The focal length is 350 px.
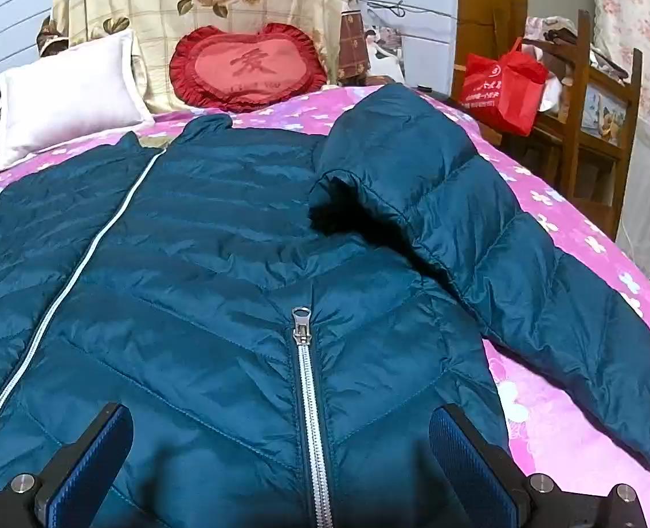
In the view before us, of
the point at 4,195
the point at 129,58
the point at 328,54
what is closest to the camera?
the point at 4,195

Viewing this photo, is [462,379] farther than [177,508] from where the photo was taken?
Yes

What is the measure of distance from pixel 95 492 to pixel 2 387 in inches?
5.89

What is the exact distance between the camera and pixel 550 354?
0.614 feet

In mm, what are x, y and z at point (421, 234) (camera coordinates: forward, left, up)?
(227, -63, 20)

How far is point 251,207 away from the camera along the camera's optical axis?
32.7cm

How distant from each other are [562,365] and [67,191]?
21.04 inches

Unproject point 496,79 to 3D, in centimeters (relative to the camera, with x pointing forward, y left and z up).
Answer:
(97.5, -59.3, 62.9)

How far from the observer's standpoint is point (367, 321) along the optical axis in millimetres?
197

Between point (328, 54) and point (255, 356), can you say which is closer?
point (255, 356)

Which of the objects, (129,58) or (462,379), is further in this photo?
(129,58)

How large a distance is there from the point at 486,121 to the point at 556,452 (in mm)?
1117

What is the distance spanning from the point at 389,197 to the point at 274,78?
0.854 metres

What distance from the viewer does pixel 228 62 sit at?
0.884 meters

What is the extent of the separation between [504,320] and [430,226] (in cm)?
7.9

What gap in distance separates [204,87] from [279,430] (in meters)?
0.994

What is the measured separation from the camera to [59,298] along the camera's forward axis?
20.0 centimetres

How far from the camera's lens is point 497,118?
37.91 inches

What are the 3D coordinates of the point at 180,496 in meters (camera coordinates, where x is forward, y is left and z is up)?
(0.113, 0.057, -0.095)

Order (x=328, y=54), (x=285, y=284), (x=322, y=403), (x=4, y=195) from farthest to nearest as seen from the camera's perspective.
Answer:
(x=328, y=54) → (x=4, y=195) → (x=285, y=284) → (x=322, y=403)

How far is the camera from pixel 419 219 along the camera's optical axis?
0.748 feet

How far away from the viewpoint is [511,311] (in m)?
0.208

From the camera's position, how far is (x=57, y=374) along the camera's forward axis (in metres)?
0.147
